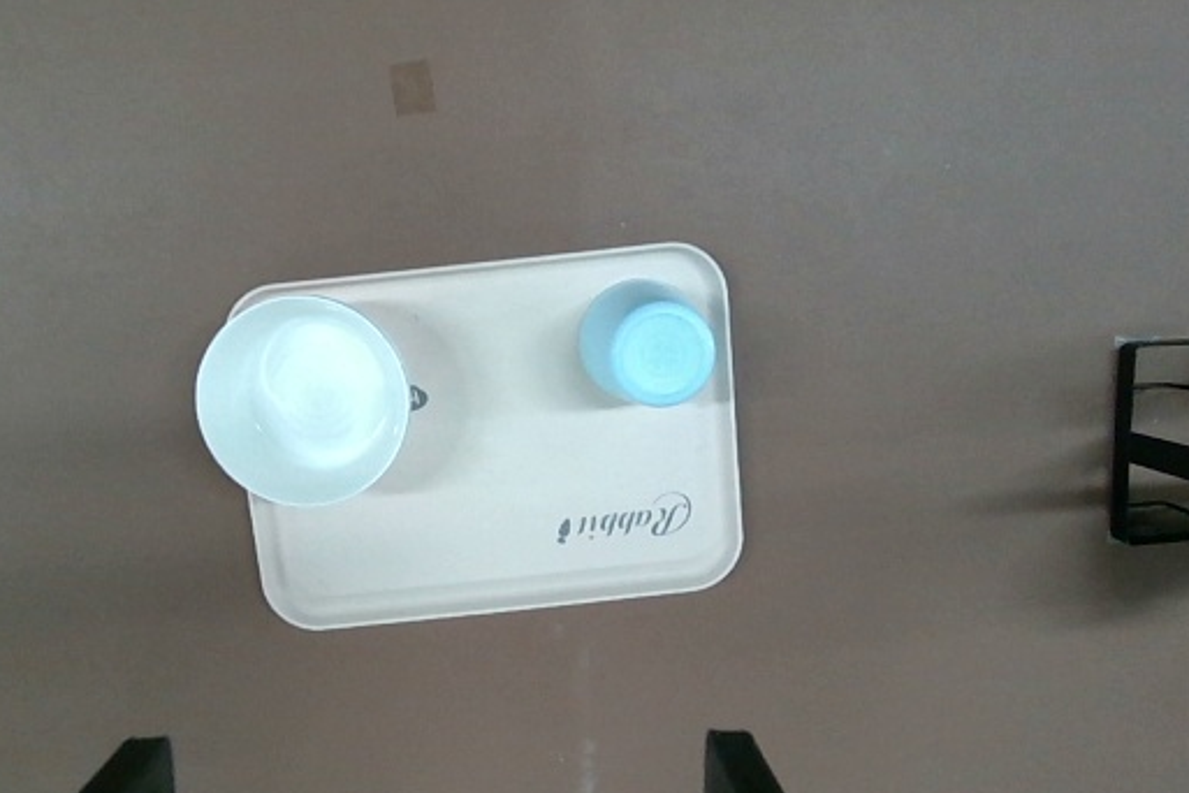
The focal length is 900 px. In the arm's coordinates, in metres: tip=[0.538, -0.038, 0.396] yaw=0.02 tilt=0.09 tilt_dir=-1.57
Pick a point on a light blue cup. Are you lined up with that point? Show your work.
Light blue cup: pixel (645, 342)
Spot straight below the gripper: (485, 393)
Gap right in the image ≈ 0.085 m
Gap up in the image ≈ 0.040 m
Image right, in the arm's axes = (cos(yaw), sin(yaw)) = (cos(0.02), sin(0.02)) = (1.000, 0.020)
Image up, in the arm's axes = (-sin(yaw), cos(yaw)) = (-0.020, 1.000)
Move = gap right × image right + gap up × image up = 0.085 × (1.000, 0.020) + 0.040 × (-0.020, 1.000) = (0.084, 0.042) m
New position = tip + move = (0.538, -0.038) + (0.084, 0.042) = (0.622, 0.004) m
Length of the move = √(0.084² + 0.042²) = 0.094 m
Lined up (within 0.02 m)? 0.094 ≥ 0.02, so no
